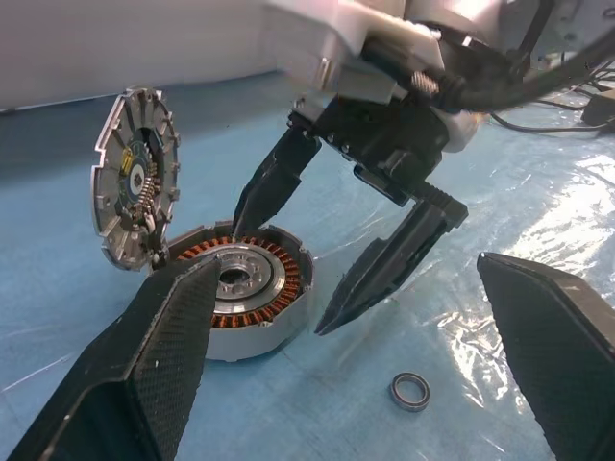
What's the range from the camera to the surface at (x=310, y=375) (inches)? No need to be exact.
8 in
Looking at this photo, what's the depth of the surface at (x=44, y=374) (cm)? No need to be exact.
19 cm
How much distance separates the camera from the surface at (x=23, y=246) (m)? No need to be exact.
0.27 m
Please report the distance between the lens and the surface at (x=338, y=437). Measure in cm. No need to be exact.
17 cm
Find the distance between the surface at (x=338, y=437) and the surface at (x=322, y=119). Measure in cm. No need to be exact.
15 cm
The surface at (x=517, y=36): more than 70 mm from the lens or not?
yes
